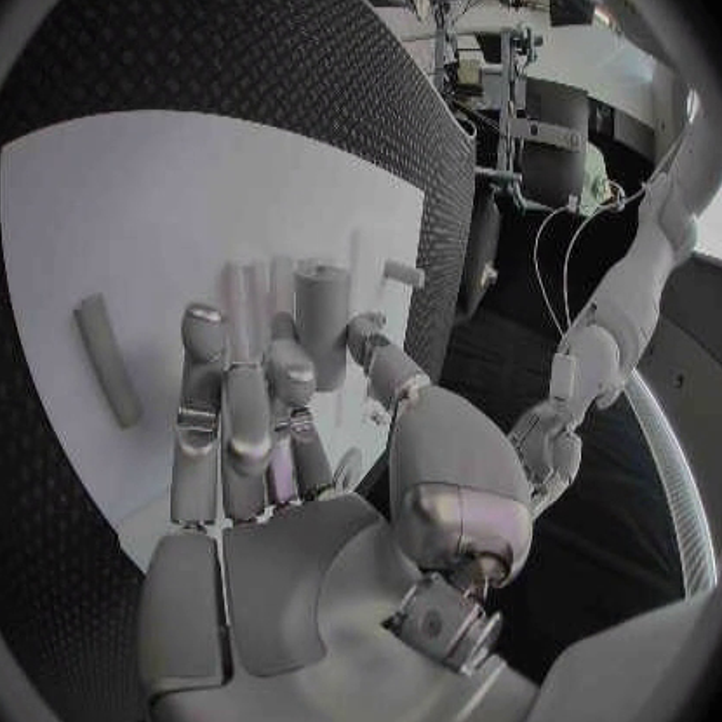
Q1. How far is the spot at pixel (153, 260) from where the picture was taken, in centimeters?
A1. 7.8 cm

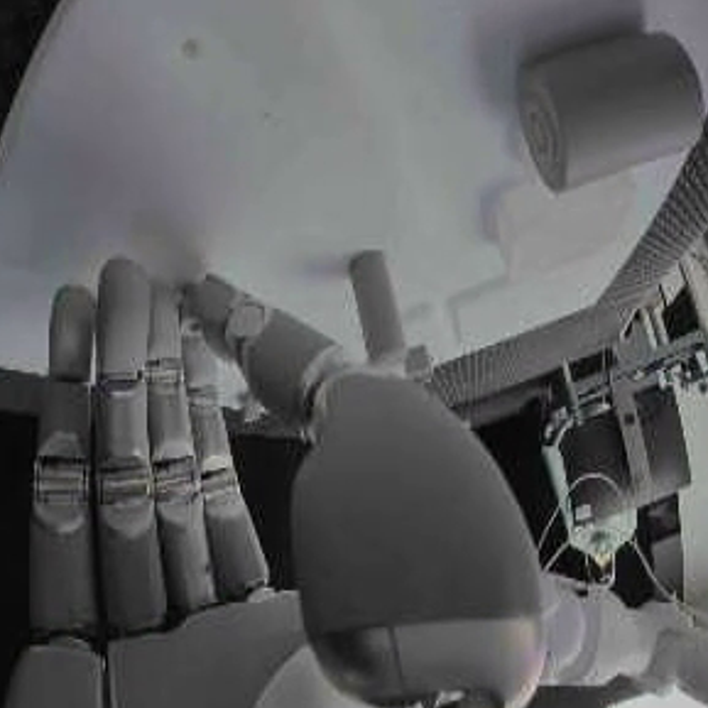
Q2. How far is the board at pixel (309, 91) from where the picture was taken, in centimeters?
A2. 8.1 cm

